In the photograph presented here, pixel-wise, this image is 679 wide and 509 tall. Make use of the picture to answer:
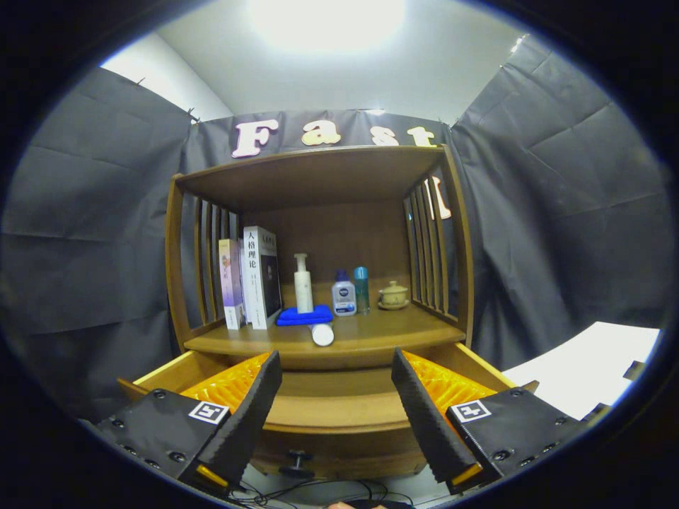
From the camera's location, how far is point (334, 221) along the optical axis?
714 millimetres

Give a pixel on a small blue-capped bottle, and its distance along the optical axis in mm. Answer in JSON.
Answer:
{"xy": [344, 297], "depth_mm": 588}

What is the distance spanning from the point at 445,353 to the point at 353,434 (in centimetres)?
23.1

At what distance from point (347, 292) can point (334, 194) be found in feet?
0.991

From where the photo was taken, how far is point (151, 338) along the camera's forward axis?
655mm

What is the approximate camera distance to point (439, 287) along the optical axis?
1.623ft

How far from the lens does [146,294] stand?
2.291 ft

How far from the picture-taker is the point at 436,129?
1288 millimetres

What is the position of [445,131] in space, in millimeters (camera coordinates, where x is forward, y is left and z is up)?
(1287, -738, 1008)

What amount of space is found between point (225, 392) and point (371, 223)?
67.6cm

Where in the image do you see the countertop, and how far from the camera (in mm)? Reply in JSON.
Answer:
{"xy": [370, 332], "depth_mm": 431}

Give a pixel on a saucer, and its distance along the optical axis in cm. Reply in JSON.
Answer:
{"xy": [393, 307], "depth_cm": 59.2}

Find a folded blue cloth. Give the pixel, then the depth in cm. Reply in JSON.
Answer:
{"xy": [304, 316], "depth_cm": 53.5}

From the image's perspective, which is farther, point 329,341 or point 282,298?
point 282,298

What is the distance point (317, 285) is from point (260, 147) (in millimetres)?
1020

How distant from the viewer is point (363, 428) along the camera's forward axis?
0.812 feet

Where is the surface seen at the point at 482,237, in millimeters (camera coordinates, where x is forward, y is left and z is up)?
(1039, -742, 107)

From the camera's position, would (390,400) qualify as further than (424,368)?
Yes

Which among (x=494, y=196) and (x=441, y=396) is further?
(x=494, y=196)

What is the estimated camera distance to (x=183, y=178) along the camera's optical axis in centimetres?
37.8

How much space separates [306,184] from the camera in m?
0.517

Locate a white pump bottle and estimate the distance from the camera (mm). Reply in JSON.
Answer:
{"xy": [303, 283], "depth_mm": 593}
